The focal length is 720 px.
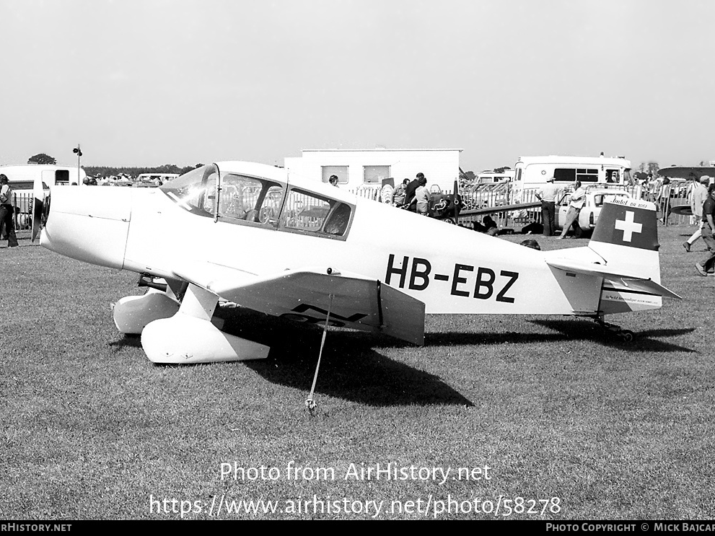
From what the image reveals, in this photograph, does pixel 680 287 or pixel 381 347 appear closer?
pixel 381 347

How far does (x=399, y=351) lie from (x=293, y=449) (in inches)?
111

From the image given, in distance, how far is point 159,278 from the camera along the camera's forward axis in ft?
26.2

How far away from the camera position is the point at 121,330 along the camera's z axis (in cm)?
772

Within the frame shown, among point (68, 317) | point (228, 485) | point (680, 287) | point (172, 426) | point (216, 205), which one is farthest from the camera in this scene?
point (680, 287)

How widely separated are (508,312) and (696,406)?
2.16 m

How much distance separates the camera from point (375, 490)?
4.28m

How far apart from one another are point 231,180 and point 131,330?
6.96 feet

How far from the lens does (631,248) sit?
7.75 m

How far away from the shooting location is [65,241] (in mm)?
6838

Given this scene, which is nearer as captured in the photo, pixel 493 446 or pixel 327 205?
pixel 493 446

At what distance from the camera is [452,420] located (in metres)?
5.47

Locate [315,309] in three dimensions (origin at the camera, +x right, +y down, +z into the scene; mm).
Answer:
(-333, 333, 5729)

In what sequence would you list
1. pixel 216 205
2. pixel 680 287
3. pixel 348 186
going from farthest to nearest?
pixel 348 186 → pixel 680 287 → pixel 216 205

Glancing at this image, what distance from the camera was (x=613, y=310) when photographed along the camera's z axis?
308 inches

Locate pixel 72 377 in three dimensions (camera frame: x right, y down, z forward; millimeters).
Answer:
(-2497, 961, 6296)

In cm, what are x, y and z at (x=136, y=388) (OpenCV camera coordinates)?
(-186, 101, 605)

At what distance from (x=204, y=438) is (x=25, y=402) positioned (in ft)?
5.40

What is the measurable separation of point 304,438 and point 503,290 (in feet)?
10.5

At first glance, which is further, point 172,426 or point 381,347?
point 381,347

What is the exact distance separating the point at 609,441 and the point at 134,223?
460 cm

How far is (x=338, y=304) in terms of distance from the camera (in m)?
5.52

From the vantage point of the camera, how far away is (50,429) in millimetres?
5071
